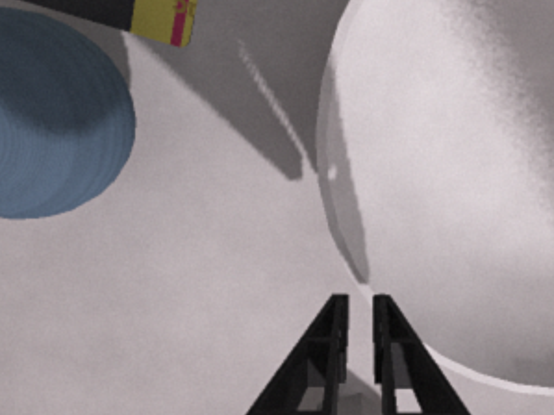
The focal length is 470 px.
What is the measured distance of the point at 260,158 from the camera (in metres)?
0.167

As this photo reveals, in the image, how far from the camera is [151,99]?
16.7 cm

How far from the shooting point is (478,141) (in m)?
0.151

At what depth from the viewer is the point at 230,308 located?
18.7 centimetres

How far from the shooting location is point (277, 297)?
18.3 centimetres

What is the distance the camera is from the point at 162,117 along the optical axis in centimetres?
16.8

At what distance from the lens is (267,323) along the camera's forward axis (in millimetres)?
187

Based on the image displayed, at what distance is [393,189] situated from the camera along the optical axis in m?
0.151

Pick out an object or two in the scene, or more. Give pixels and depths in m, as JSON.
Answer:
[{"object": "ball", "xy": [6, 112], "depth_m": 0.117}]
